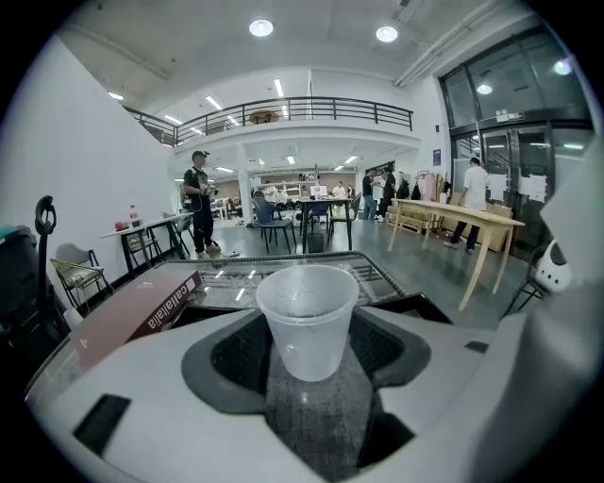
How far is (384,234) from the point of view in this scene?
271.2cm

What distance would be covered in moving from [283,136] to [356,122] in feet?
6.300

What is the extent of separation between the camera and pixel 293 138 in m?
3.162

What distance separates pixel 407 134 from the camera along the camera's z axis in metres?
2.993

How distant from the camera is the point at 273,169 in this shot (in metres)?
4.527

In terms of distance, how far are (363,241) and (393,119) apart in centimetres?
408.8

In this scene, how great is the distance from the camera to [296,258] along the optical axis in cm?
35.0

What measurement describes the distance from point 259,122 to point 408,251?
4988 mm

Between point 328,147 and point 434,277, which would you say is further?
point 328,147

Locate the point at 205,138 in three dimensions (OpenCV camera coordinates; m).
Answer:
(-2.679, -2.782, 2.890)

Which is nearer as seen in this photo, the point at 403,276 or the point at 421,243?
the point at 403,276

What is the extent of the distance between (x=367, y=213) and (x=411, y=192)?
1.575 metres

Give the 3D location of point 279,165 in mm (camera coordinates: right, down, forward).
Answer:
(-889, -2724, 4753)

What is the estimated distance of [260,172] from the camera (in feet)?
12.220

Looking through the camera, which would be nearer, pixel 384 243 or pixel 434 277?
pixel 434 277

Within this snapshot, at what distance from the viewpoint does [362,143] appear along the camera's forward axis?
3.537m

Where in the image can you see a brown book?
(133, 312)

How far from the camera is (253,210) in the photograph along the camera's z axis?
3988 mm

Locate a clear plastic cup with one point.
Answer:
(307, 322)
